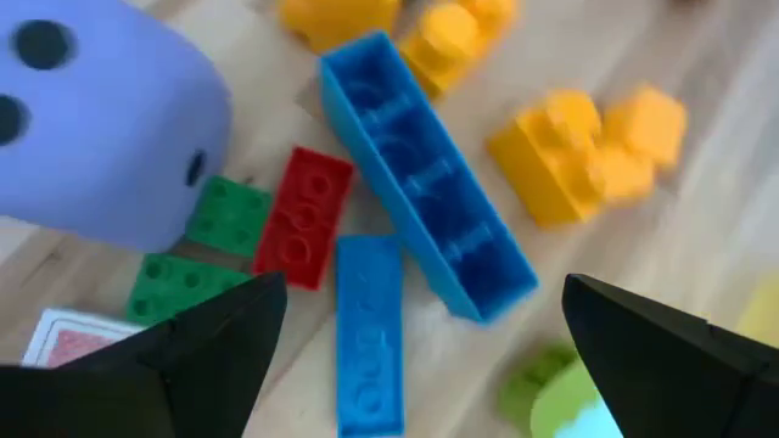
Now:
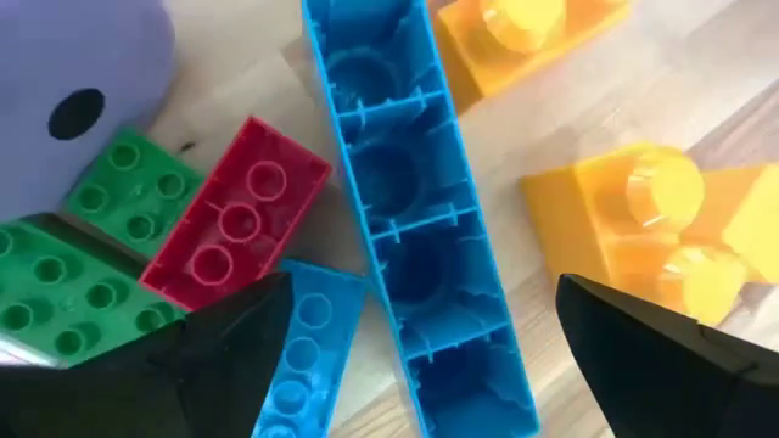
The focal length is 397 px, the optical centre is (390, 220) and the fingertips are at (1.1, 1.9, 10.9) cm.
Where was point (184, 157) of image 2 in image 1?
[251, 187]
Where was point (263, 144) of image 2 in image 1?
[308, 161]
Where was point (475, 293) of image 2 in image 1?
[476, 212]
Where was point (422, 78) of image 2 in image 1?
[404, 88]
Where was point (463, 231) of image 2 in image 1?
[457, 175]
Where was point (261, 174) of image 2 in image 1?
[311, 182]
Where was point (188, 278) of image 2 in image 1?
[281, 262]
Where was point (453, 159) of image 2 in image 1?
[437, 135]
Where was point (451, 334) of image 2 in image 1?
[469, 240]
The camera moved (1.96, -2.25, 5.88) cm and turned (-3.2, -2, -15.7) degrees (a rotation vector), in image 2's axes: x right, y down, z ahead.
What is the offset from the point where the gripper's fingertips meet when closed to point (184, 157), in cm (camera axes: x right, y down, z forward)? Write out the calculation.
Match in image 1: (251, 187)
Lens distortion: small
With the camera's turn undone = (251, 187) rotated by (3.2, 2, 15.7) degrees = (282, 131)
Shift in x = 282 - 184 = 98 px
Pixels from centre = 282 - 390 = -108 px
Depth = (focal length * move right - pixels from centre * move ahead) / shift = (397 * 1.96 - (-108) * 5.88) / 98 = (778.12 - (-635.04)) / 98 = 1413.16 / 98 = 14.4 cm
Right of the camera = (x - centre x) * depth / focal length = (184 - 390) * 14.4 / 397 = -7.5 cm
Down from the camera = (y - centre y) * depth / focal length = (157 - 220) * 14.4 / 397 = -2.3 cm
From the fingertips = (right, down, depth) - fingertips = (-7.5, -2.3, 14.4) - (1.1, 1.9, 10.9) = (-8.6, -4.2, 3.5) cm
Would the fingertips close on that exact spot? no
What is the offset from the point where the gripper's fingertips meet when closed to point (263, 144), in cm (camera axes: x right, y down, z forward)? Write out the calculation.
Match in image 1: (308, 161)
Lens distortion: small
With the camera's turn undone = (308, 161) rotated by (3.2, 2, 15.7) degrees = (343, 120)
Shift in x = 343 - 263 = 80 px
Pixels from centre = 343 - 390 = -47 px
Depth = (focal length * move right - pixels from centre * move ahead) / shift = (397 * 1.96 - (-47) * 5.88) / 80 = (778.12 - (-276.36)) / 80 = 1054.48 / 80 = 13.2 cm
Right of the camera = (x - centre x) * depth / focal length = (263 - 390) * 13.2 / 397 = -4.2 cm
Down from the camera = (y - centre y) * depth / focal length = (144 - 220) * 13.2 / 397 = -2.5 cm
From the fingertips = (right, down, depth) - fingertips = (-4.2, -2.5, 13.2) - (1.1, 1.9, 10.9) = (-5.3, -4.4, 2.3) cm
Would the fingertips close on that exact spot? no
